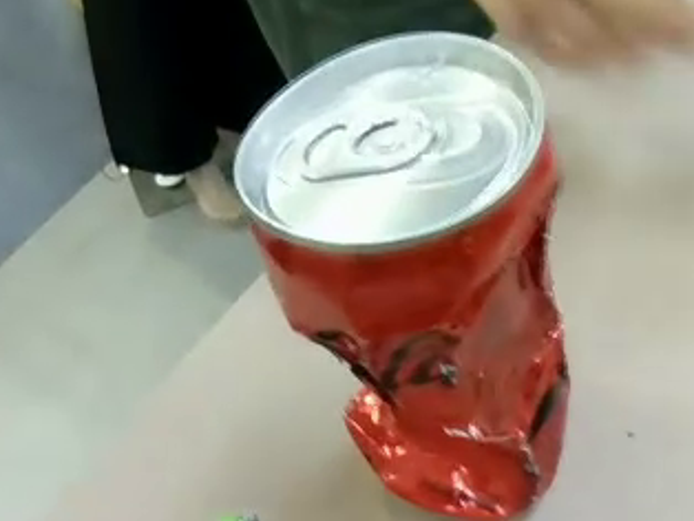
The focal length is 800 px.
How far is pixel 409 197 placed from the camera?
119 mm

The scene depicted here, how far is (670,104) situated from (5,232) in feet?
4.797

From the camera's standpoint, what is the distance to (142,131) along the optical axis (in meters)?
1.305

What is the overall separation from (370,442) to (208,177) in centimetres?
121.3

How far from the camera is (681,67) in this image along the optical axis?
1.058 feet

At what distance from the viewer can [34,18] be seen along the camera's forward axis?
208.2 centimetres

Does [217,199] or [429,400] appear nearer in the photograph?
[429,400]

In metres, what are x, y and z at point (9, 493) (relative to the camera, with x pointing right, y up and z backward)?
(-0.525, -0.357, -1.134)

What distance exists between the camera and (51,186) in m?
1.591

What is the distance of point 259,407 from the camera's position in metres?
0.233

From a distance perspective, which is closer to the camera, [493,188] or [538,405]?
[493,188]

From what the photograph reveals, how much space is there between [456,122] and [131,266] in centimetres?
134.6

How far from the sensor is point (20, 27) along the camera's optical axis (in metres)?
2.068

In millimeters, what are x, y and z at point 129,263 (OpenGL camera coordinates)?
(-394, -4, -1415)

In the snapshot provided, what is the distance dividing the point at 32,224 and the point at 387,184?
154.5cm

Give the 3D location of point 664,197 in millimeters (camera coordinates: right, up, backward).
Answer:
(115, 24, -274)

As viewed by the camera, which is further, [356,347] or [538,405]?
[538,405]

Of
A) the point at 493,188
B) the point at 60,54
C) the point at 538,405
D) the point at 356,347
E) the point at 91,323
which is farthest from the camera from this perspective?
the point at 60,54

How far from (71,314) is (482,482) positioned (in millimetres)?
1272

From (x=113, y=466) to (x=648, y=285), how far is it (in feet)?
0.581

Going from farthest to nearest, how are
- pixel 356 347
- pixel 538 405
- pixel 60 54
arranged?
pixel 60 54, pixel 538 405, pixel 356 347

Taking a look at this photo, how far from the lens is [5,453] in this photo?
46.35 inches

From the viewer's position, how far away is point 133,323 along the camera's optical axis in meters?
1.325
